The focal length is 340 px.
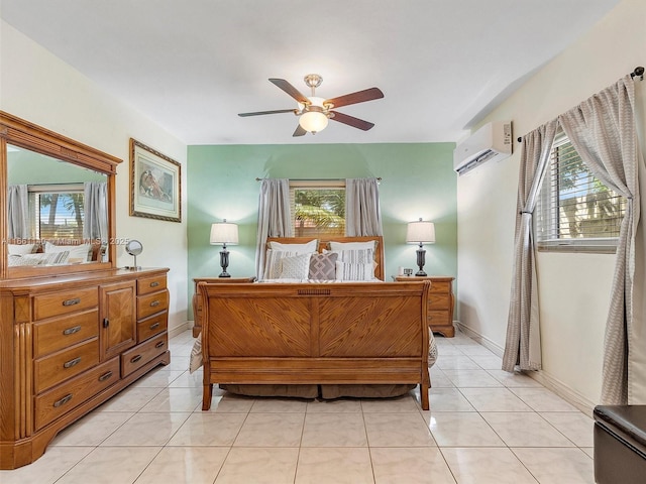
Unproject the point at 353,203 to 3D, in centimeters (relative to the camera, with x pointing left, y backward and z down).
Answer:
(-43, -477, -55)

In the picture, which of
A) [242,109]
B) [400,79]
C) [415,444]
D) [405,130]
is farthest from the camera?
[405,130]

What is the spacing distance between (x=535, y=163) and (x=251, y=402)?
2.99m

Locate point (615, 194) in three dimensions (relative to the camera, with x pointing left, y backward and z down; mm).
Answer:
(-1890, -2197, -310)

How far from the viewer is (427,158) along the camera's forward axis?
4859 mm

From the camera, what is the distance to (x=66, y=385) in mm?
2098

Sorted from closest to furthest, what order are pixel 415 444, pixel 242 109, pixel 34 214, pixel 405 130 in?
pixel 415 444, pixel 34 214, pixel 242 109, pixel 405 130

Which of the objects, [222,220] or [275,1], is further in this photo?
[222,220]

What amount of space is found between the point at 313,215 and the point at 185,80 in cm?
244

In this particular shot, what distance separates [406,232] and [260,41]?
3.22 meters

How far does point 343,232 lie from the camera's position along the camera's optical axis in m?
4.86

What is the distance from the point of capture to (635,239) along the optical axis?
75.1 inches

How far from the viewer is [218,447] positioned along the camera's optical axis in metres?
2.00

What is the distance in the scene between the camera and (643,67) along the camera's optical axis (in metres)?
1.94

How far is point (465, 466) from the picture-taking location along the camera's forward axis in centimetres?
181

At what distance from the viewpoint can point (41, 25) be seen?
7.37 ft

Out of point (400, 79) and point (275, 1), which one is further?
point (400, 79)

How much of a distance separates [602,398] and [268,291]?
7.08ft

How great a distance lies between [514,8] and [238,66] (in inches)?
77.7

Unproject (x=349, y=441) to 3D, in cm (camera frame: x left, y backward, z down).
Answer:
(-16, -205, 120)

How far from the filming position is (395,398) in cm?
259

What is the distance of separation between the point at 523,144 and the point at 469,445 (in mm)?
2493

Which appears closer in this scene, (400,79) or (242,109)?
(400,79)
